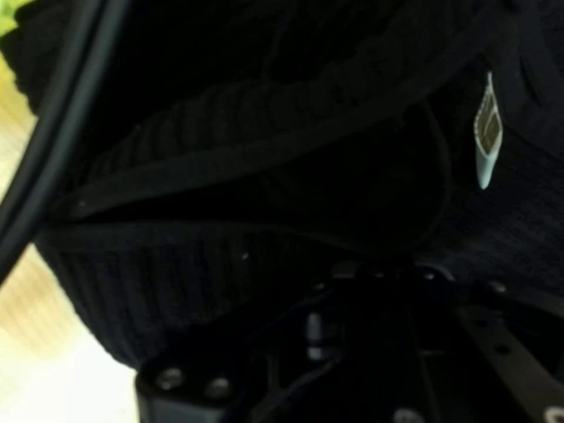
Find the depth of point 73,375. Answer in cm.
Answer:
18.1 centimeters.
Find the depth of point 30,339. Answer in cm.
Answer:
17.4 centimeters.
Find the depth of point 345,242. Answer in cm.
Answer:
13.4 centimeters.
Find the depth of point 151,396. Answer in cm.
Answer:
8.1 centimeters.
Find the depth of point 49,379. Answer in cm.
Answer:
17.9 centimeters.
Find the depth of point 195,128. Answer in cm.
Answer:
11.0 centimeters.
